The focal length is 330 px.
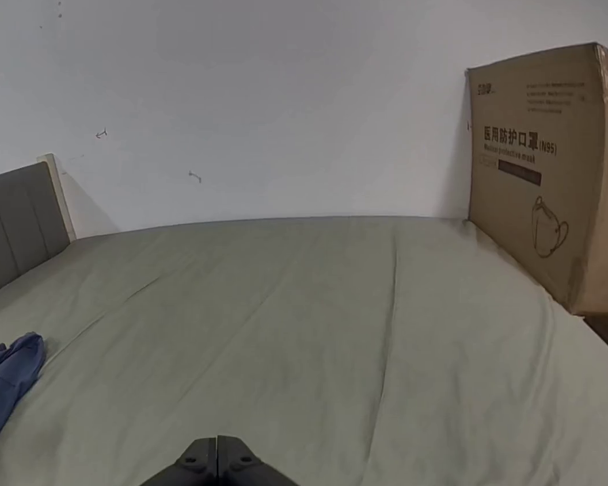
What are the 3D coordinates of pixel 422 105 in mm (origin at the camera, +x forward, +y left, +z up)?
(976, -392, 440)

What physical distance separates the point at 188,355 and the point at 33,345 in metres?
0.28

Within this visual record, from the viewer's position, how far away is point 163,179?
1070mm

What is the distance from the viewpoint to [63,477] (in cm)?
20.2

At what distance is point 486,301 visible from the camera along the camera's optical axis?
548 mm

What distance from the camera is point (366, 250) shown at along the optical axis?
0.78m

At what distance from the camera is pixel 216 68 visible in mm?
949

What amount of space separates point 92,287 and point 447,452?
0.74 metres

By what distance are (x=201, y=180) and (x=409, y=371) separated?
919 millimetres

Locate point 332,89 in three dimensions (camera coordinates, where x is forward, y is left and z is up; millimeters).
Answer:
(972, -110, 477)

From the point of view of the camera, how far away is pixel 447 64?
0.93m

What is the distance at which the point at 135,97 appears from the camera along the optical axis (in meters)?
0.97

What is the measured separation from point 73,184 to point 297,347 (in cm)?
116.1

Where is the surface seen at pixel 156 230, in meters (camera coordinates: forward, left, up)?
(1.055, 0.502, 0.056)

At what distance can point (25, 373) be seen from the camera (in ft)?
1.08

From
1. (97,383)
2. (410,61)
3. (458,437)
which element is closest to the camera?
(458,437)

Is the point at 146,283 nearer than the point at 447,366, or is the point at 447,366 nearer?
the point at 447,366

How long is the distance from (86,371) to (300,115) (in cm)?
91.5

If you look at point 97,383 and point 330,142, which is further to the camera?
point 330,142

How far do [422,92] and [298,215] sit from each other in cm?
58.6

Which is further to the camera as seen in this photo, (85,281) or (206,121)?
(206,121)

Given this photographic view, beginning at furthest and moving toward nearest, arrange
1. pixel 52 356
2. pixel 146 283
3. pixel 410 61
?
pixel 410 61 > pixel 146 283 > pixel 52 356

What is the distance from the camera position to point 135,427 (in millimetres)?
281
